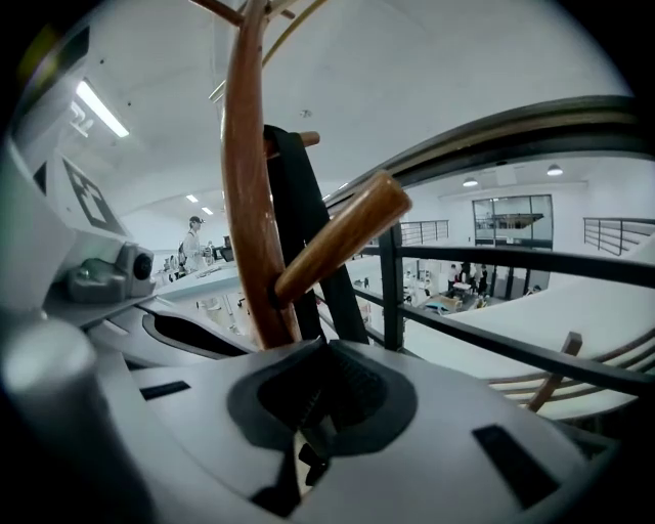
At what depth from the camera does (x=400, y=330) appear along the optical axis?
0.47m

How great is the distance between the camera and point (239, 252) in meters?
0.09

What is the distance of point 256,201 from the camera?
0.280 feet

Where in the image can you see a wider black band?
(302, 225)

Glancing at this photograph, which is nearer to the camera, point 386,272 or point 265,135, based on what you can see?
point 265,135

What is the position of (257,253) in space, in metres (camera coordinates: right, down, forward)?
(-0.045, -0.006, 0.089)

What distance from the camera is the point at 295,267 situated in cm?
9.3

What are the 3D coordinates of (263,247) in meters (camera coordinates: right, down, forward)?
(-0.041, -0.010, 0.090)

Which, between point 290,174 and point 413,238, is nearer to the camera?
point 290,174

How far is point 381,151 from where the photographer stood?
3.09m

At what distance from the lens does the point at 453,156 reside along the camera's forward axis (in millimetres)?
200

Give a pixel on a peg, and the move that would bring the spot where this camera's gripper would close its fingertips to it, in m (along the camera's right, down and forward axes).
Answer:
(337, 236), offset (0.010, -0.063, -0.049)

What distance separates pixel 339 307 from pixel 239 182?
0.391 ft

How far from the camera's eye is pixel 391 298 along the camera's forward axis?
17.97 inches

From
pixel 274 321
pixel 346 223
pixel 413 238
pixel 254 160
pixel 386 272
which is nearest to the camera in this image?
pixel 346 223

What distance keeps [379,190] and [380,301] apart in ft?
1.71

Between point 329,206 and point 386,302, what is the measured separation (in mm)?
454

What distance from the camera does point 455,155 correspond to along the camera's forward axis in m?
0.20
